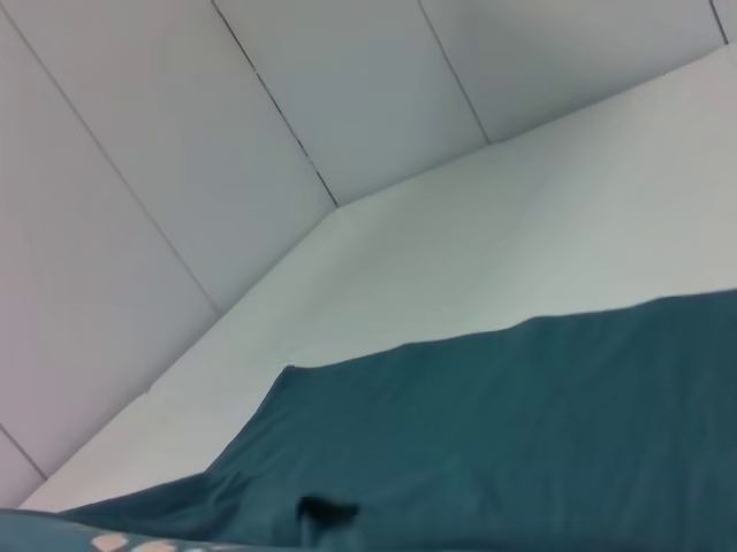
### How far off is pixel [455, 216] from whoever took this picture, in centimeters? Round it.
99 cm.

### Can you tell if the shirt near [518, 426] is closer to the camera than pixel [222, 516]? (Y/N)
Y.

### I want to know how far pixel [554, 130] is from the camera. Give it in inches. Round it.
43 in.

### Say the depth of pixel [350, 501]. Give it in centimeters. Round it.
51 cm.

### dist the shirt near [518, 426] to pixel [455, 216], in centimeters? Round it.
54 cm.

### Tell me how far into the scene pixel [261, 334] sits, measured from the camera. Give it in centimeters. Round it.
101 cm.

